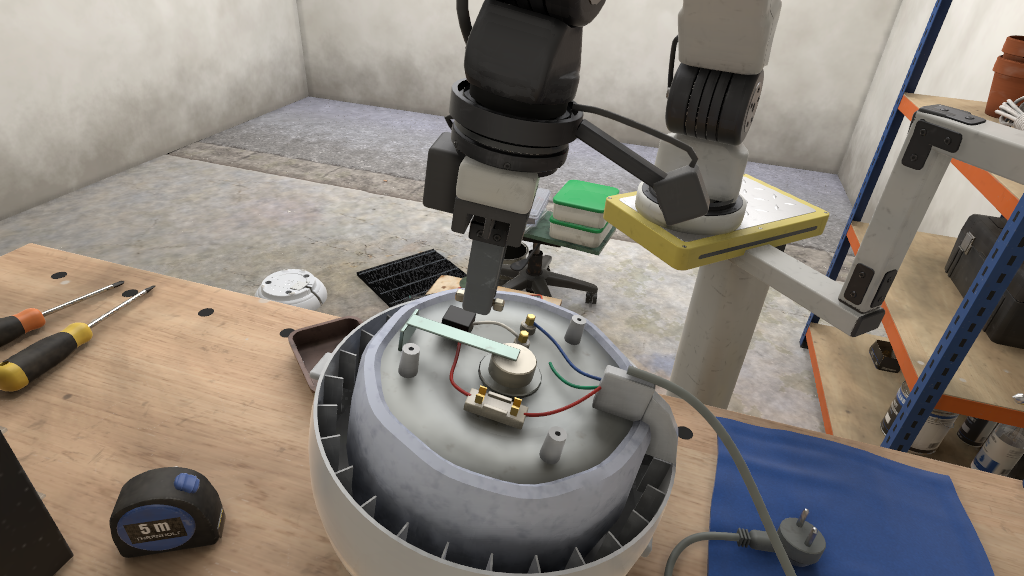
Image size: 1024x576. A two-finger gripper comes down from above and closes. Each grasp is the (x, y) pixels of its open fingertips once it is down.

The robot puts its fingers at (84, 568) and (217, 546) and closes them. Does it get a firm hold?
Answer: No

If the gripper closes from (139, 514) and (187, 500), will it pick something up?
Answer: No

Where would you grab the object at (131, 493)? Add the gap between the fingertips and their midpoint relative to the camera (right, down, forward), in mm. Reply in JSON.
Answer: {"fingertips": [[100, 520], [224, 503]], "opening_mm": 90, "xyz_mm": [-275, 177, 460]}

